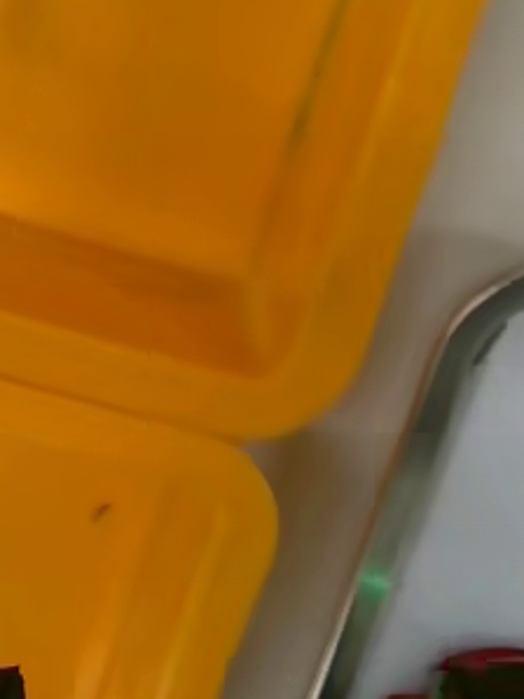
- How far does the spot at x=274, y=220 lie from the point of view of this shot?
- 27.0 cm
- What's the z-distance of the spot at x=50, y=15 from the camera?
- 24.6 cm
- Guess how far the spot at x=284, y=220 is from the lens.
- 26.1 cm
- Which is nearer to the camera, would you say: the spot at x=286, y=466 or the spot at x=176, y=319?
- the spot at x=176, y=319
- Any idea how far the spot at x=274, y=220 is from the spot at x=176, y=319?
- 5.0 cm
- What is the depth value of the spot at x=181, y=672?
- 24.5 cm
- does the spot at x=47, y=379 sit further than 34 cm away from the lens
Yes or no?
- no
